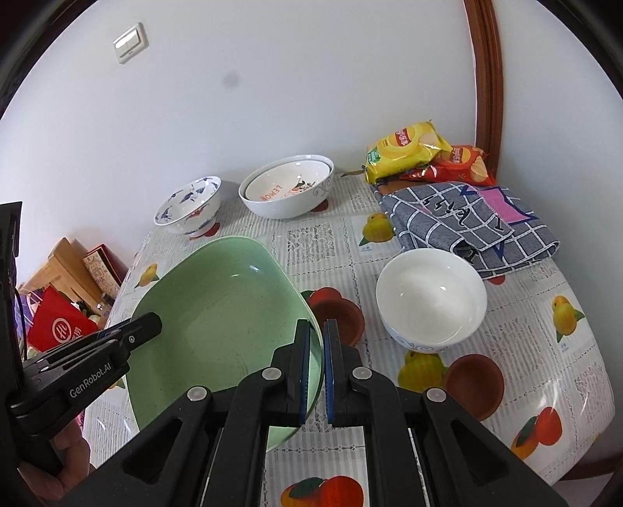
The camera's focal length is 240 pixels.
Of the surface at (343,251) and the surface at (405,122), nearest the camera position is the surface at (343,251).
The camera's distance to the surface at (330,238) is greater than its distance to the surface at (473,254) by 11.1 cm.
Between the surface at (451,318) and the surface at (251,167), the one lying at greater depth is the surface at (251,167).
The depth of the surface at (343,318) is 27.6 cm.
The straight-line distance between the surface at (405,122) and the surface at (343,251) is 38.2 cm.
